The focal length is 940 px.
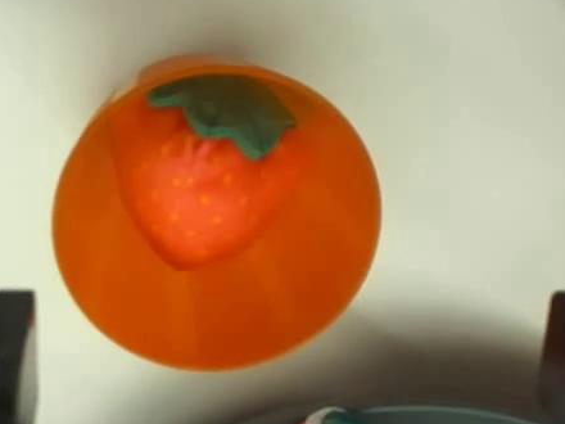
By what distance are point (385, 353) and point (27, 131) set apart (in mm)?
145

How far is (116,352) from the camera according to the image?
12.60 inches

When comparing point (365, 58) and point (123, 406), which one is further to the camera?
point (123, 406)

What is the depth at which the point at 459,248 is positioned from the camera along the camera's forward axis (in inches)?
12.92

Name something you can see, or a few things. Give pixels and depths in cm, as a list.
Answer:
- bright orange plastic cup [235,321]: 25.5 cm
- strawberry-shaped plush toy [195,193]: 25.6 cm

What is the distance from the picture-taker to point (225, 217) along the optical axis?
10.35 inches

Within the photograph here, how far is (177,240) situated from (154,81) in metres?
0.060

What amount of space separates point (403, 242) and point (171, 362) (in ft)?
0.369

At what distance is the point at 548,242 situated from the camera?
333mm

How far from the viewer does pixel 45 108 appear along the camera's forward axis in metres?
0.286

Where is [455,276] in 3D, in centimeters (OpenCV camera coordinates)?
(5.6, 2.2, 33.2)

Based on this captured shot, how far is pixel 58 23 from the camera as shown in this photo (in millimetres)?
278

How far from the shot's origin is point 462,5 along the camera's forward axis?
0.299m

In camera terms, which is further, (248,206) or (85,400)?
(85,400)

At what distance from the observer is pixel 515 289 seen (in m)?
0.337

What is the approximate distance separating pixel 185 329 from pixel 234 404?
9.1 cm

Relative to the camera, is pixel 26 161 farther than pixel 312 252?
Yes

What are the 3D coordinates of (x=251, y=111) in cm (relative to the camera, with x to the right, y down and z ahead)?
(-0.9, -2.6, 24.6)
